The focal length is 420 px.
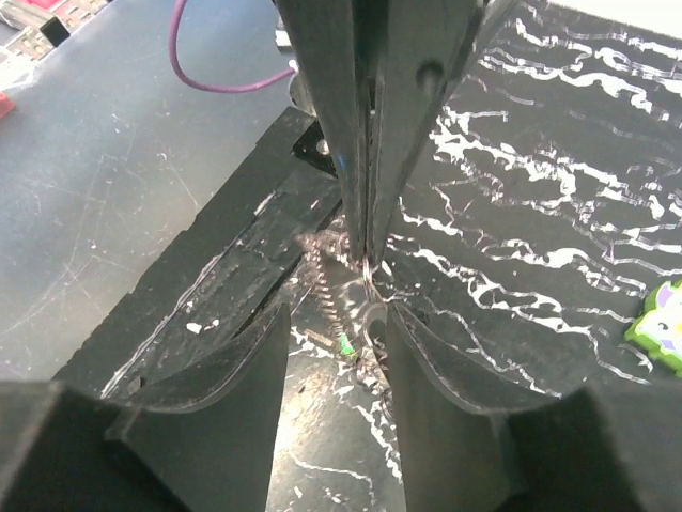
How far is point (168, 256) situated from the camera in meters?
0.419

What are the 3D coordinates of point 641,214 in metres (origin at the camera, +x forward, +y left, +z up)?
(0.379, -0.275, 0.038)

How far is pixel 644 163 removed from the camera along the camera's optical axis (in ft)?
1.317

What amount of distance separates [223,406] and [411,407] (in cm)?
4.9

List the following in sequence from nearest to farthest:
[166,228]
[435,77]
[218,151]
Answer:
[435,77]
[166,228]
[218,151]

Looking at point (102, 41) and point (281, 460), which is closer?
point (281, 460)

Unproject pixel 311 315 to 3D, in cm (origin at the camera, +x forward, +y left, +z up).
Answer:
(37.4, 2.6, -5.3)

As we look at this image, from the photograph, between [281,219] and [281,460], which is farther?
[281,219]

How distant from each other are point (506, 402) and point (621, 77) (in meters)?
0.521

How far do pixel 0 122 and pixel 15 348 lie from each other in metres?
0.328

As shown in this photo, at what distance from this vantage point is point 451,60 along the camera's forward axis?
11.4 centimetres

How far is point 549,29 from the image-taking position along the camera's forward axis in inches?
19.41

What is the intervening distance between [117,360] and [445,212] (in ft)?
1.098

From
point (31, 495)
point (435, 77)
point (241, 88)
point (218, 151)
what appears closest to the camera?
point (31, 495)

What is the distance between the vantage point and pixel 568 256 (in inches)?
14.58

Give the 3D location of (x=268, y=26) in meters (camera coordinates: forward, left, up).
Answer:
(0.561, 0.097, 0.308)

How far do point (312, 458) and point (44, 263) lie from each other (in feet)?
1.127

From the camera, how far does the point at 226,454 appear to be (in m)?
0.068

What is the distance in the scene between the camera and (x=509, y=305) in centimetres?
35.8

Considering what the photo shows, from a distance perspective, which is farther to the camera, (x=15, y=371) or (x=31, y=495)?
(x=15, y=371)

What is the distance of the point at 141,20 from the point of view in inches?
23.68

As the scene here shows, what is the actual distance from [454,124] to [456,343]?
23.7 cm

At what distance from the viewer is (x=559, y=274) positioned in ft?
1.195
